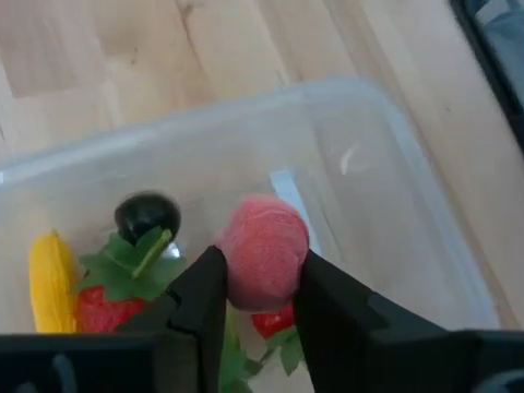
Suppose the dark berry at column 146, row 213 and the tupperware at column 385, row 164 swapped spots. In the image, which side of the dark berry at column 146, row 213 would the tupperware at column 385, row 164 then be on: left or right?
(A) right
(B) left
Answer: (B)
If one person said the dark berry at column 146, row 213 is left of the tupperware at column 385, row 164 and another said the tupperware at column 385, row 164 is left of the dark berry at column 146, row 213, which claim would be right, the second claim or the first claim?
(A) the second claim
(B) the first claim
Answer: (B)
